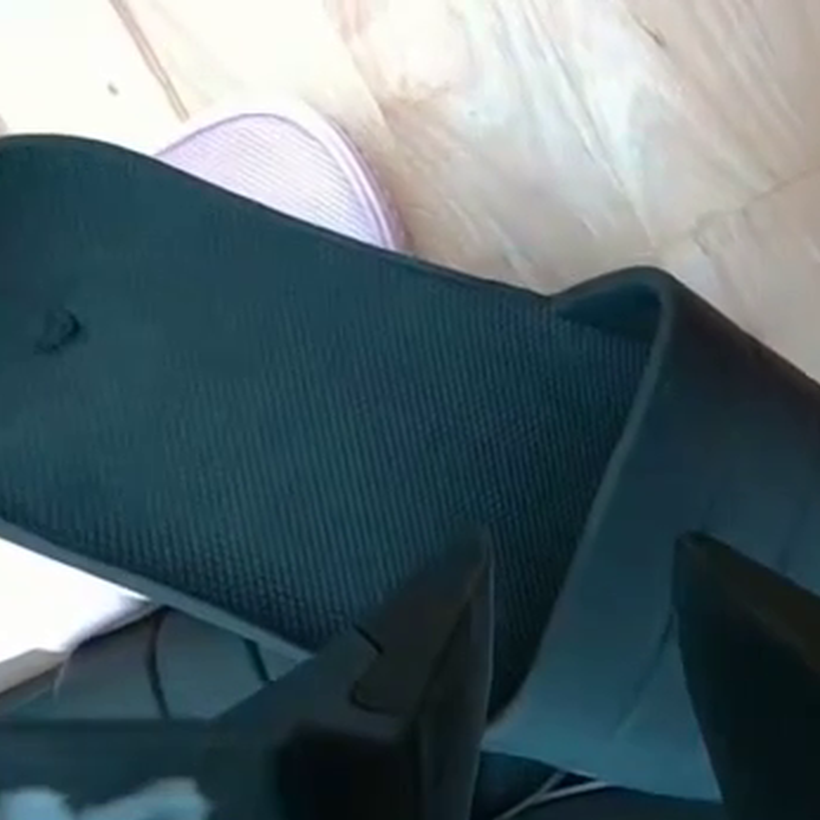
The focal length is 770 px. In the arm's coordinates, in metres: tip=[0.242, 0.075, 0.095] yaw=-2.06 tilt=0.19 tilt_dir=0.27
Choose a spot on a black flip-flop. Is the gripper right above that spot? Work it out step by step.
Black flip-flop: pixel (232, 405)
Spot straight below the gripper: (584, 531)
Offset right in the image: about -0.068 m
Offset up in the image: about 0.015 m
Image right, in the arm's axes = (cos(yaw), sin(yaw)) = (cos(-2.06), sin(-2.06)) = (-0.470, -0.883)
Image up, in the arm's axes = (-sin(yaw), cos(yaw)) = (0.883, -0.470)
Move = offset right * image right + offset up * image up = -0.068 * (-0.470, -0.883) + 0.015 * (0.883, -0.470) = (0.045, 0.053) m
New position = tip + move = (0.242, 0.075) + (0.045, 0.053) = (0.287, 0.128) m
Length of the move = sqrt(0.045^2 + 0.053^2) = 0.070 m
Lined up (within 0.02 m)? 0.070 >= 0.02, so no
